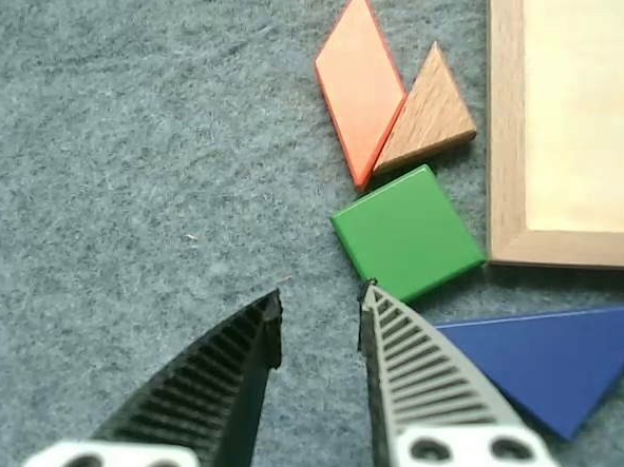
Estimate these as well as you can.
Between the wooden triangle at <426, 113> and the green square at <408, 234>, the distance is 4cm.
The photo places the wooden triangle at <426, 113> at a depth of 15cm.
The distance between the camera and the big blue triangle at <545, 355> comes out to 13cm.
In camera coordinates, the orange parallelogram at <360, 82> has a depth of 16cm.
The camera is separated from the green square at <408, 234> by 15cm.
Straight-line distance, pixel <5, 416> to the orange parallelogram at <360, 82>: 17cm.
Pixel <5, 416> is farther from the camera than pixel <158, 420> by 9cm.
